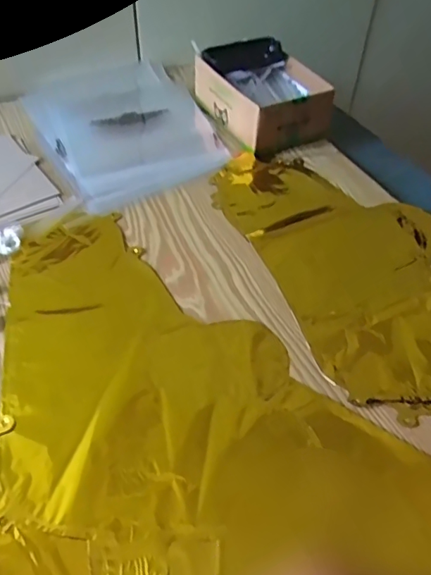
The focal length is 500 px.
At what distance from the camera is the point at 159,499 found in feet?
1.200

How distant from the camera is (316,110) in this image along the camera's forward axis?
0.688m

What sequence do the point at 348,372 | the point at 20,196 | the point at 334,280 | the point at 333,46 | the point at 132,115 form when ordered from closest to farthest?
the point at 348,372, the point at 334,280, the point at 20,196, the point at 132,115, the point at 333,46

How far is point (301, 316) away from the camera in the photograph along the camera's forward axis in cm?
49.1

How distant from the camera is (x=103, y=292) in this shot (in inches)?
20.09

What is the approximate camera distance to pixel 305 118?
2.277ft

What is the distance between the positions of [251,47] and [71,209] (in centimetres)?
39.9

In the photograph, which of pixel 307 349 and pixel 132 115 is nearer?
pixel 307 349

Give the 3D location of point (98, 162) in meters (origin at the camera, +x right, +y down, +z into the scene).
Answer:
(-0.158, -0.168, 0.675)

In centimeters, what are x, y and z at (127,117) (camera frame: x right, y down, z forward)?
(-13.0, -25.3, 74.9)

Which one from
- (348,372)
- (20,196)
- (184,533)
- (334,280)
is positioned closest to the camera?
(184,533)

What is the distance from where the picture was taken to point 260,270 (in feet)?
1.766

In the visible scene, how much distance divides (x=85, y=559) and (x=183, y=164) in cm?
48.5

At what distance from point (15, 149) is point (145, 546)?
0.558 m

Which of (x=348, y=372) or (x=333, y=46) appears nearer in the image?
(x=348, y=372)

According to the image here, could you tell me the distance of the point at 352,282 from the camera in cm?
51.7

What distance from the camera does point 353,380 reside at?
441 mm

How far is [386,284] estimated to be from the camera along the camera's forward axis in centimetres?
51.7

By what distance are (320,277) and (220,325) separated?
11.8cm

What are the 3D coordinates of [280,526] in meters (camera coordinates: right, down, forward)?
(0.046, 0.170, 0.350)

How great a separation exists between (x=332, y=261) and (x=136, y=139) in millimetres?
350

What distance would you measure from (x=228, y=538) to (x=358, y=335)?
22.2 centimetres

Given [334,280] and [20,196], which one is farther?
[20,196]
